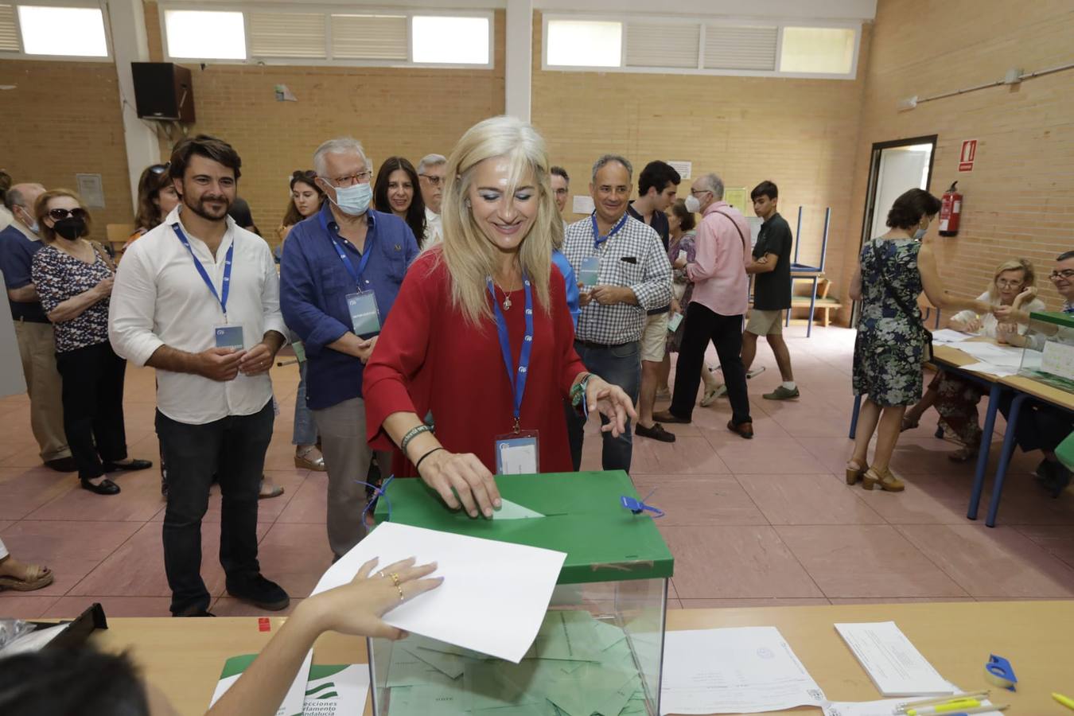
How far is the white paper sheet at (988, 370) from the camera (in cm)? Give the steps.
Endpoints: (963, 365), (1017, 373)
Actual size ~ 31.2 cm
Size in the image = sqrt((1017 - 963)**2 + (373 - 365)**2) = 55 px
Focal length ~ 630 px
Distance from the camera = focal length * actual size / size in the image = 630 * 31.2 / 55 = 357.4 cm
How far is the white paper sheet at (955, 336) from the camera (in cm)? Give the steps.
Endpoints: (933, 340), (971, 335)
Actual size ~ 26.9 cm
Size in the image = sqrt((971 - 933)**2 + (340 - 335)**2) = 38 px
Distance from the camera = focal length * actual size / size in the image = 630 * 26.9 / 38 = 446.0 cm
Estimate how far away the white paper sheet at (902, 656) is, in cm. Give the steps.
Endpoints: (834, 624), (959, 691)
Actual size ~ 29.5 cm
Size in the image = sqrt((959 - 834)**2 + (691 - 624)**2) = 142 px
Distance from the camera = focal length * actual size / size in the image = 630 * 29.5 / 142 = 130.9 cm
